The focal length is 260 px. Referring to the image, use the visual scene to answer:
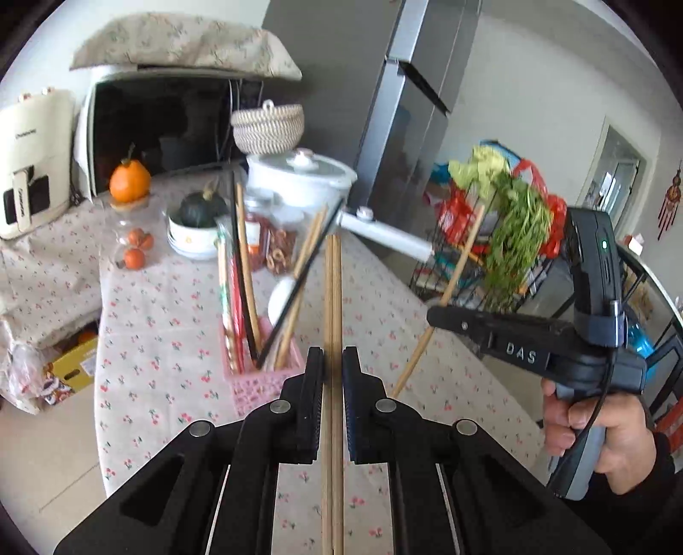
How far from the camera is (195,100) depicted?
0.420 metres

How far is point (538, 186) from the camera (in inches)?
14.98

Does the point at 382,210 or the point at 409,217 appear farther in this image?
the point at 409,217

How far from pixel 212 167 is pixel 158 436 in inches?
26.27

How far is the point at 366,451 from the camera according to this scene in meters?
0.065

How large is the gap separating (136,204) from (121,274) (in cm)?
13.4

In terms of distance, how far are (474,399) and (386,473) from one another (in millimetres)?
198

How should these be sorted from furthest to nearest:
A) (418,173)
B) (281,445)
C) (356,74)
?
(418,173)
(356,74)
(281,445)

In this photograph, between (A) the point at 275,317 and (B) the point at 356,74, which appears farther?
(B) the point at 356,74

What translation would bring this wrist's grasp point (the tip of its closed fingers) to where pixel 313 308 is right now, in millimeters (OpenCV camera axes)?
(-34, 1, 318)

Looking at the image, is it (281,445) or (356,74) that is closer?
(281,445)

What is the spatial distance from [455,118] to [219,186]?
287.7cm

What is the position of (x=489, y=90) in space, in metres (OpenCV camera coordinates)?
(1.757, -2.223, 1.915)

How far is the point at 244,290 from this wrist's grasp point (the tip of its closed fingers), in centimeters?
14.8

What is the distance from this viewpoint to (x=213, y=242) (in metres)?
0.432

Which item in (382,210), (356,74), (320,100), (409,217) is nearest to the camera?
(356,74)

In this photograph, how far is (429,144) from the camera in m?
1.043

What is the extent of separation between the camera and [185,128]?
45.1 centimetres

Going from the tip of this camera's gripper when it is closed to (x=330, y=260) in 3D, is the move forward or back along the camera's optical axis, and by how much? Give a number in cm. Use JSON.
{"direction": "forward", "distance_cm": 2.2}

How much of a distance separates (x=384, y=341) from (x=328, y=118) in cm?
66.0

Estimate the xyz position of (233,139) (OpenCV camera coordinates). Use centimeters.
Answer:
(-26.6, -39.2, 57.6)

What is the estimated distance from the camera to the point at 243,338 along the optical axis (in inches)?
10.30

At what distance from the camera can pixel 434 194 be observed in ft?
8.251

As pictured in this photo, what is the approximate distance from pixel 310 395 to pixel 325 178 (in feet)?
1.420

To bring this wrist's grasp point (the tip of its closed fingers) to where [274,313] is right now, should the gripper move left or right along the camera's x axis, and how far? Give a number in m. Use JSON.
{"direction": "left", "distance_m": 0.057}

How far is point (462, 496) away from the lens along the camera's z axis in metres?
0.045

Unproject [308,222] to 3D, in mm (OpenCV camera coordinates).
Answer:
(-49, -126, 491)
